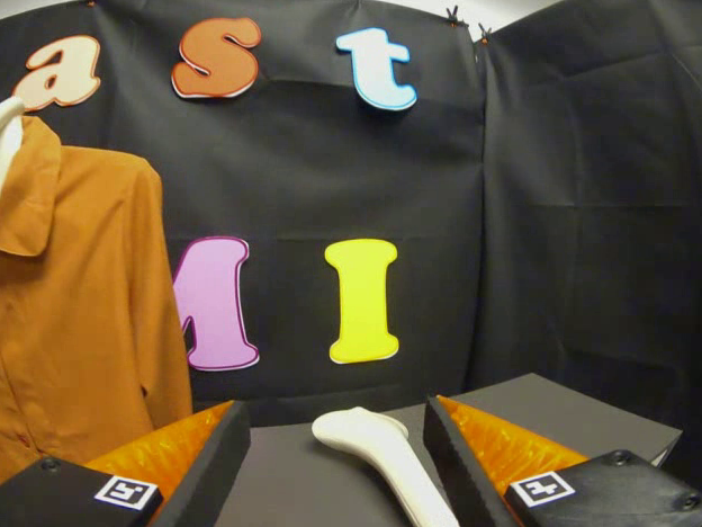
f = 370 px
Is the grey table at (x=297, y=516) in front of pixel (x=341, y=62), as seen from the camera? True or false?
True
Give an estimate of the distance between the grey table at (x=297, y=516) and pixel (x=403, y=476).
10.8cm
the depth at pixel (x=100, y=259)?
27.3cm
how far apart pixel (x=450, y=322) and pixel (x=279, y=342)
44.8cm
